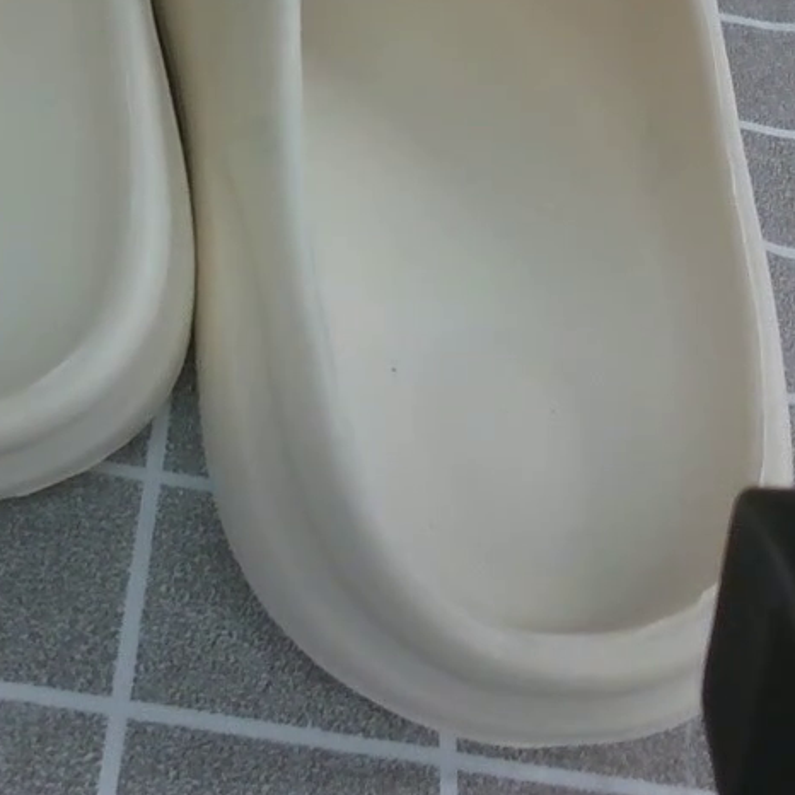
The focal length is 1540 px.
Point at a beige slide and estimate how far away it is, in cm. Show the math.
Location: (476, 159)
Endpoints: (197, 232), (747, 172)
Size in the image = √((747 - 197)² + (232 - 172)²) = 553 px
Physical size ≈ 9.6 cm
Depth = focal length · physical size / size in the image = 1540 · 9.6 / 553 = 26.7 cm
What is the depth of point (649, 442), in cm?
24.6
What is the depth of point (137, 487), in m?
0.25
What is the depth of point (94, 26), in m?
0.28
